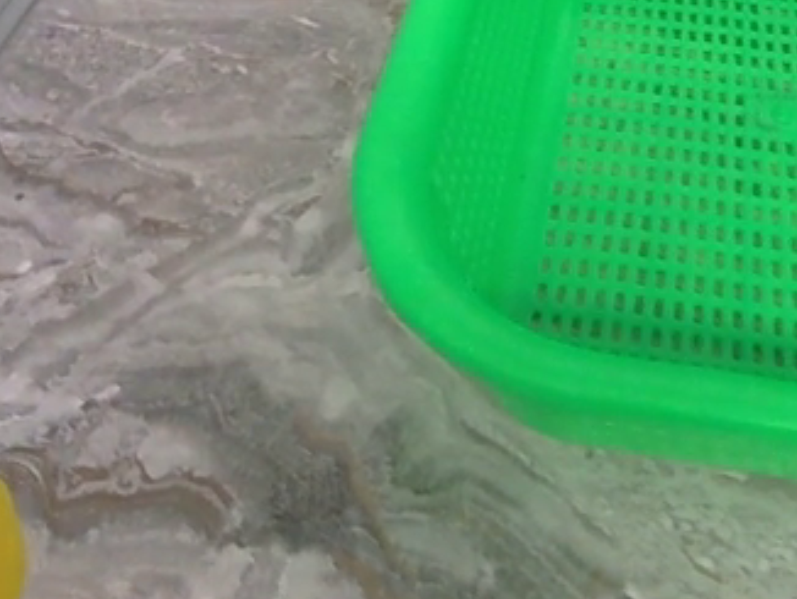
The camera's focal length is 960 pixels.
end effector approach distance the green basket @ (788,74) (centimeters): 30.8
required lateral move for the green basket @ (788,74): right
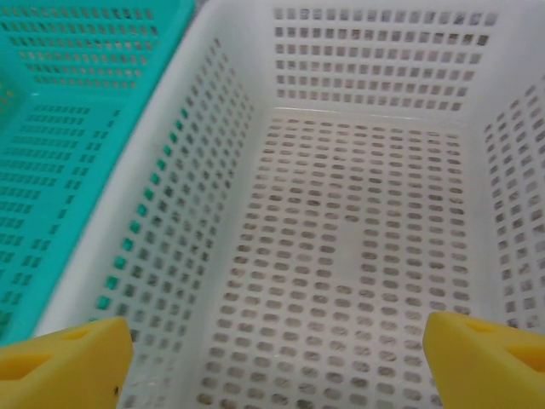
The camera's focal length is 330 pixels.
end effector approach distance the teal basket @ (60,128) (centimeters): 27.9
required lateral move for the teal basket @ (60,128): left
